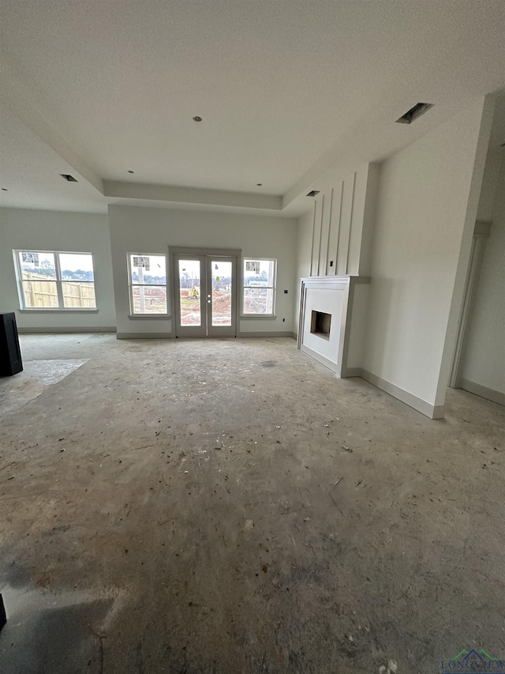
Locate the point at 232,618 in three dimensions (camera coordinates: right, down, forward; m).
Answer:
(-0.09, 1.20, 1.13)

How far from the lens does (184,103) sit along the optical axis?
9.76 feet

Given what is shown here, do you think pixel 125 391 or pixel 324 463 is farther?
pixel 125 391

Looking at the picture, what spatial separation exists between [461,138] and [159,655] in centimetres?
428

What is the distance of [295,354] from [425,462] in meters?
3.39

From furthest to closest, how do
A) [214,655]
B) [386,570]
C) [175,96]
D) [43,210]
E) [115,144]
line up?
[43,210] > [115,144] > [175,96] > [386,570] > [214,655]

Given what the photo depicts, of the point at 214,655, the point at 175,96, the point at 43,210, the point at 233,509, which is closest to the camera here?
the point at 214,655

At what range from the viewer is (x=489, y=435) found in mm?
2627

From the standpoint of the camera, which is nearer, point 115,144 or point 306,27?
point 306,27

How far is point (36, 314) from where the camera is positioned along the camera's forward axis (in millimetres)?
6910

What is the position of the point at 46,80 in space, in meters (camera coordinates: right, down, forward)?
(-2.07, -2.58, 2.66)

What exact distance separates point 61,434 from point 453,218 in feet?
14.4

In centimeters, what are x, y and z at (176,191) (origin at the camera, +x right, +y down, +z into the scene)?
(-162, -309, 564)

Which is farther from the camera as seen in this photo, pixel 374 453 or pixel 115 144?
pixel 115 144

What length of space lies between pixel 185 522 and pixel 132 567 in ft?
1.09

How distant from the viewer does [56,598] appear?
3.90ft

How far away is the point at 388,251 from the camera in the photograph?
366 cm

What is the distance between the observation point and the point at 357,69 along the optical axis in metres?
2.41

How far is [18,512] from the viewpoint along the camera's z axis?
5.41 feet

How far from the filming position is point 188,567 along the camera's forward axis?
4.39 feet

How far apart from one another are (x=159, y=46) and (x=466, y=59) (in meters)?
2.50

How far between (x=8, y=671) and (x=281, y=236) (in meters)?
7.11

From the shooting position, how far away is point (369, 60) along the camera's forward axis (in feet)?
7.54
